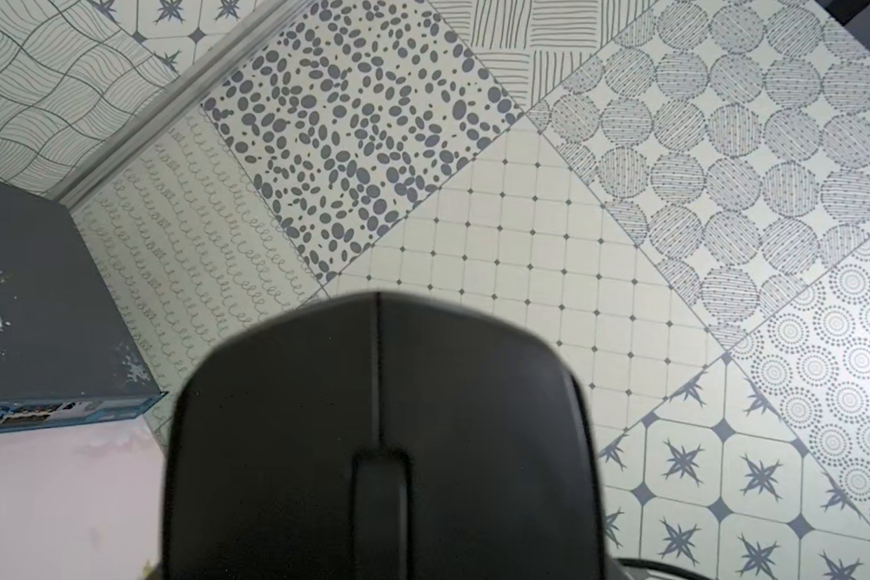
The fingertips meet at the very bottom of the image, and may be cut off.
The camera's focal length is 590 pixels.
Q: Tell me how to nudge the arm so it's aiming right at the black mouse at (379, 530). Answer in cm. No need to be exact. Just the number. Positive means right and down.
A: (0, -3)
